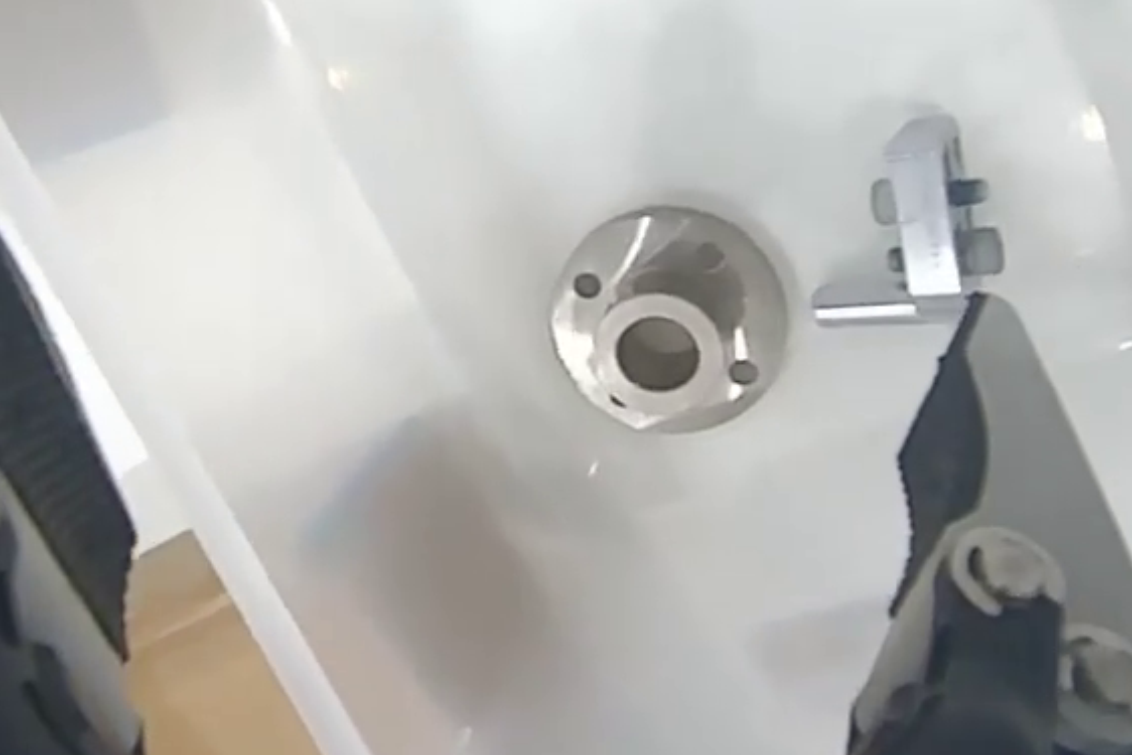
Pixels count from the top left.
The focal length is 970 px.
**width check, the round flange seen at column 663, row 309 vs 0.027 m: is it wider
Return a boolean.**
true

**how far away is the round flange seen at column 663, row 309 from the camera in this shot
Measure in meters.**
about 0.217 m

